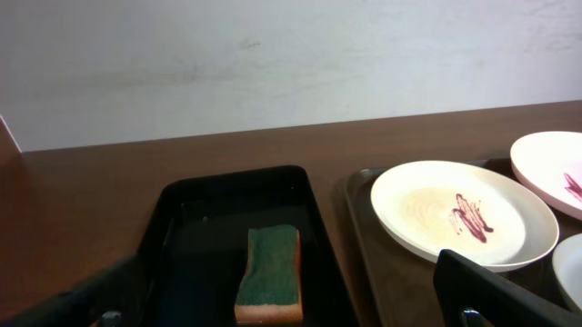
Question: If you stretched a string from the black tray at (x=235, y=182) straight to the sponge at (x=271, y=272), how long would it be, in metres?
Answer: about 0.160 metres

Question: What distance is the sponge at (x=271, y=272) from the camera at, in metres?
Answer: about 0.267 metres

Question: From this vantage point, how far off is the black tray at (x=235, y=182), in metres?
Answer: about 0.397 metres

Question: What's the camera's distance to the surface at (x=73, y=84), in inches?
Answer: about 22.3 inches

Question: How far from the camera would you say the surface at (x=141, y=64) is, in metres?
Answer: about 0.556 metres

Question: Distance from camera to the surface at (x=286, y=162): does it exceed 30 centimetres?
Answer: yes

